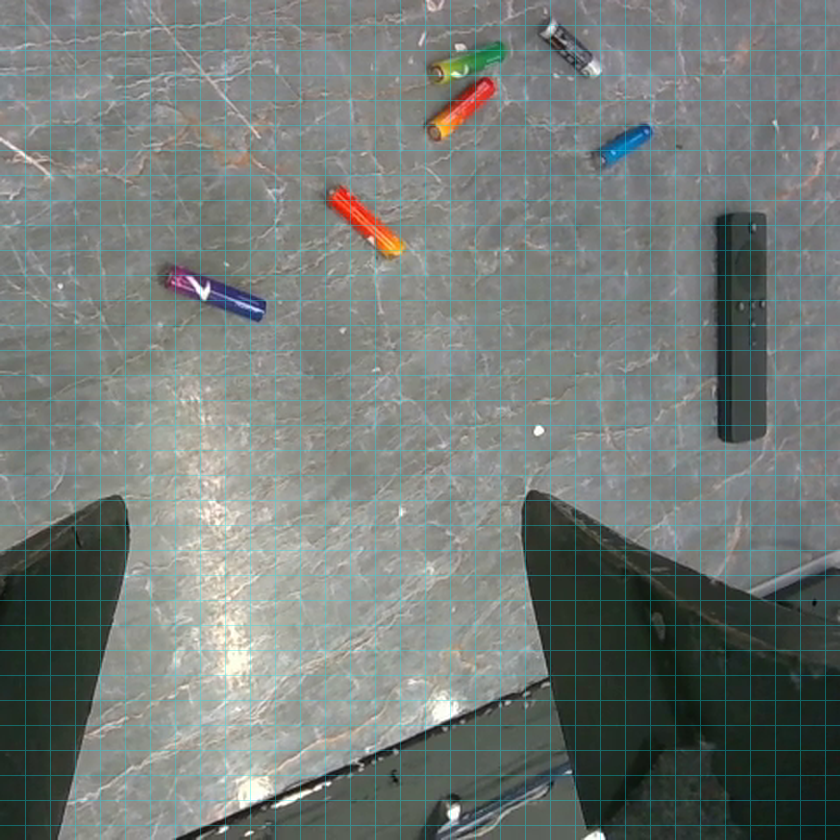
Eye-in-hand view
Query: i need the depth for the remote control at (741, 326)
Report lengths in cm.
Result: 44.6
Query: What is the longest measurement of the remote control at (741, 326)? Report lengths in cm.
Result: 15.0
